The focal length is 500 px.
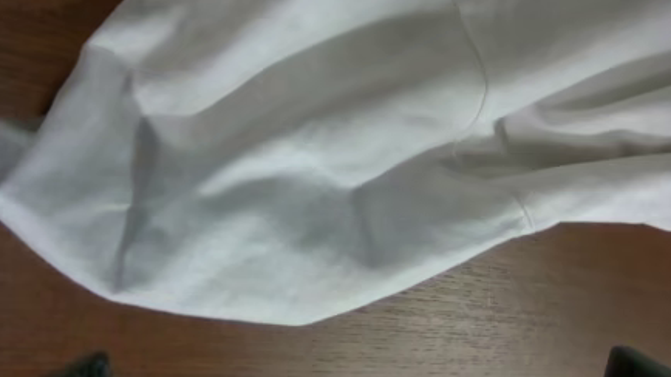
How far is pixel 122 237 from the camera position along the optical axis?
17.1cm

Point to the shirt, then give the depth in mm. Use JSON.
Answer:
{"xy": [408, 121], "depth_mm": 178}

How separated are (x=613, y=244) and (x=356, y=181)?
14.5cm

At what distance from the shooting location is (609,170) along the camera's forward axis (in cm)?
21.0

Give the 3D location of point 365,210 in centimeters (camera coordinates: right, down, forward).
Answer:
(1.2, 0.9, 19.5)

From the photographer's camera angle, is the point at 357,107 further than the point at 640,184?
No

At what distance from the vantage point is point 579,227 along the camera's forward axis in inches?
9.20

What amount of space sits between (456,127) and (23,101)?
0.142 metres

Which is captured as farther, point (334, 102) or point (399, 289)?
point (399, 289)

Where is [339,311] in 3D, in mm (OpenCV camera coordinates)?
(2, 51, 208)

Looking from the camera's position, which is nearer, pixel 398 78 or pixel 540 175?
pixel 398 78

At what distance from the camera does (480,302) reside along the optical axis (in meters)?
0.235

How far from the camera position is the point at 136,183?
0.554ft

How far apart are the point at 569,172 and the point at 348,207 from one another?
3.76 inches

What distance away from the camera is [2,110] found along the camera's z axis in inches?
6.13

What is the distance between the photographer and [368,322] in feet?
0.731

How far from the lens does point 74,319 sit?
18.7 centimetres
